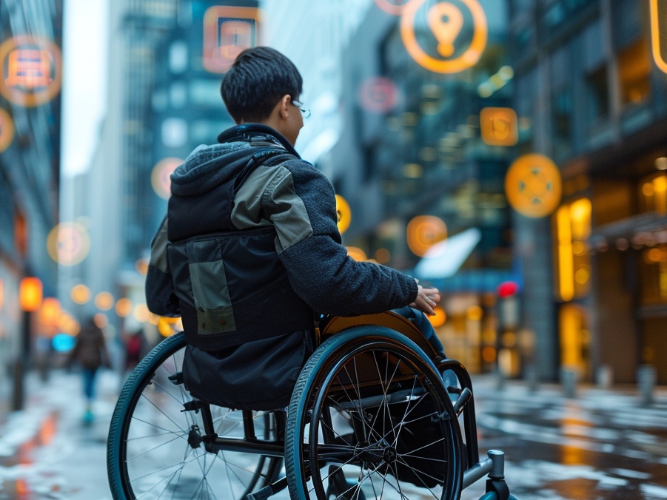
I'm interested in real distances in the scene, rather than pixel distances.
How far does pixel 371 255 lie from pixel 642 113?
94.3 feet

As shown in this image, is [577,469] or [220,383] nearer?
[220,383]

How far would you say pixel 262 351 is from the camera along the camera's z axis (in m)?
2.91

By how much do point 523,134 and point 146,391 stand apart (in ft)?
90.8

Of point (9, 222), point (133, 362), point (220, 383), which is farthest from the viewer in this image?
point (9, 222)

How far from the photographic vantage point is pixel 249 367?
2.90 m

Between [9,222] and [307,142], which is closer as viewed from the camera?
[9,222]

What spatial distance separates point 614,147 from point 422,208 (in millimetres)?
17194

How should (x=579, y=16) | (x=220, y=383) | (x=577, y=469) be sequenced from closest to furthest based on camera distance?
(x=220, y=383), (x=577, y=469), (x=579, y=16)

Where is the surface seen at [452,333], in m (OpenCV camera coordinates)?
(5.48, 3.89, 39.56)

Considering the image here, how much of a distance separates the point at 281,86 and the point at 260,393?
1232 millimetres

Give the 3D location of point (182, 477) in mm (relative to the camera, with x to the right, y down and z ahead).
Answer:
(-1050, 1585, 5800)

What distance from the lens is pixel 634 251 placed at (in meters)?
26.0

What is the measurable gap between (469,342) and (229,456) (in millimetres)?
31822

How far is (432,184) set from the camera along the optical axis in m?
39.0

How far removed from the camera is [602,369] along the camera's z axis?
23541mm

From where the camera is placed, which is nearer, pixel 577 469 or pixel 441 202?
pixel 577 469

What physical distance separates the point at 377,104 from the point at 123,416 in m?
45.1

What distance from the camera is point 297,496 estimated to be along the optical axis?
2.61 m

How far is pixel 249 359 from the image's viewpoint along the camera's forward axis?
9.57 ft

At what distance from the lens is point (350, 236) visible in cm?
5490

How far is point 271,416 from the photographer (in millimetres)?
3431

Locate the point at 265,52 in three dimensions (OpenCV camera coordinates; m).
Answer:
(-0.27, -0.78, 3.38)
